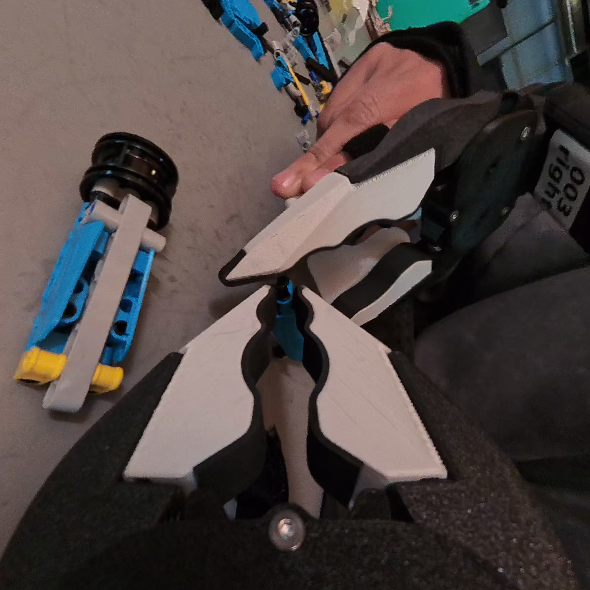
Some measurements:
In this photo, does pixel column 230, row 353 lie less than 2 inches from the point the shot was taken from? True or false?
False
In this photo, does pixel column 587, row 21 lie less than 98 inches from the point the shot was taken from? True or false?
False
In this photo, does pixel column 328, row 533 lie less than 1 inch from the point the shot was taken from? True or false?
False
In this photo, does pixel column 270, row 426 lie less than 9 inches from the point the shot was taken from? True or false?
True
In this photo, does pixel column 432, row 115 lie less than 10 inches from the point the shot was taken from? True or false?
True
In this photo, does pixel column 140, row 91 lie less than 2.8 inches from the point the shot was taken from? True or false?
False
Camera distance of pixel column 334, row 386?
3.2 inches
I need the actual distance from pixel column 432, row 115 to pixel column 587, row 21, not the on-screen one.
263.9 inches
